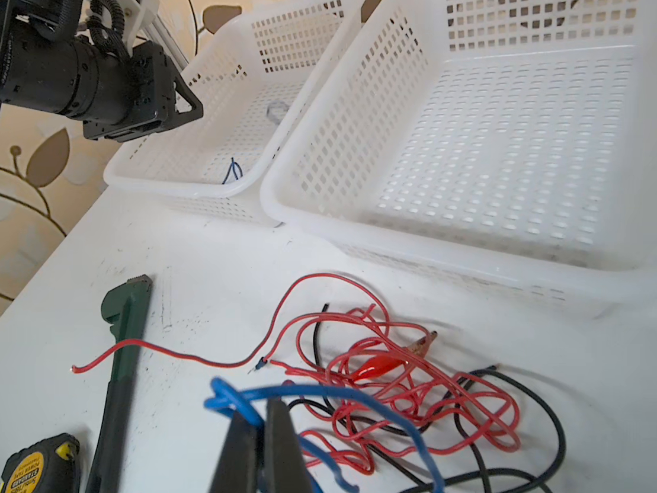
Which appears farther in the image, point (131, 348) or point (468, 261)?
point (131, 348)

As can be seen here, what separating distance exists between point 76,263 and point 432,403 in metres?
0.528

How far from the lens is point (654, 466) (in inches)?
10.07

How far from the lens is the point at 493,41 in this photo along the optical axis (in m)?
0.463

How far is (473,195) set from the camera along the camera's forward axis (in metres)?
0.380

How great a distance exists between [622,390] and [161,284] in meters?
0.420

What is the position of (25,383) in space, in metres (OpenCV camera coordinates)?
(-0.375, 0.160, 0.454)

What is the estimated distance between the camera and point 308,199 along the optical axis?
359mm

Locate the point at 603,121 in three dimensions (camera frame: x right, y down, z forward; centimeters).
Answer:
(22.9, -10.3, 37.8)

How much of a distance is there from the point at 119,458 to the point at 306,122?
33.3 centimetres

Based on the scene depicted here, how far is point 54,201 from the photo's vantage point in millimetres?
655

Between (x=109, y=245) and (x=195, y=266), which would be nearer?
(x=195, y=266)

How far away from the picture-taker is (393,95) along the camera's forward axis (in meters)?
0.445

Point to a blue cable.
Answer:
[221, 399]

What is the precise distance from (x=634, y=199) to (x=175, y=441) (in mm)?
393

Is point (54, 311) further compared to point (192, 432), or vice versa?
point (54, 311)

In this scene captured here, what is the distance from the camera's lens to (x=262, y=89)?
63.6 centimetres

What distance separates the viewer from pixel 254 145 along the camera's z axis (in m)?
0.547
